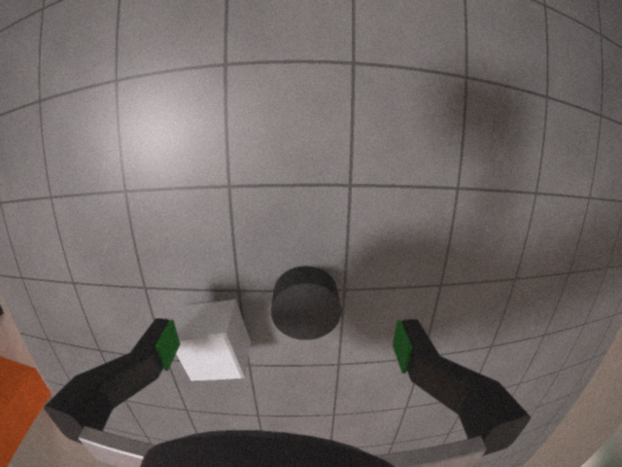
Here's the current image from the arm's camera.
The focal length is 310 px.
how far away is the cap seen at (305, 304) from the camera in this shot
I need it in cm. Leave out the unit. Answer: 14.7
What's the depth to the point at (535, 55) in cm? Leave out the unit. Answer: 12.0
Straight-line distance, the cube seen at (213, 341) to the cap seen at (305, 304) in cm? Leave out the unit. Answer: 4.8
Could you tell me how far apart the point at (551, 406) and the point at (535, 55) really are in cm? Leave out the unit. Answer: 35.3
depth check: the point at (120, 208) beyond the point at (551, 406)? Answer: No.
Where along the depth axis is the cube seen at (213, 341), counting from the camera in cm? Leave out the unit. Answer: 13.7
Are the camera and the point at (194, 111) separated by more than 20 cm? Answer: No.
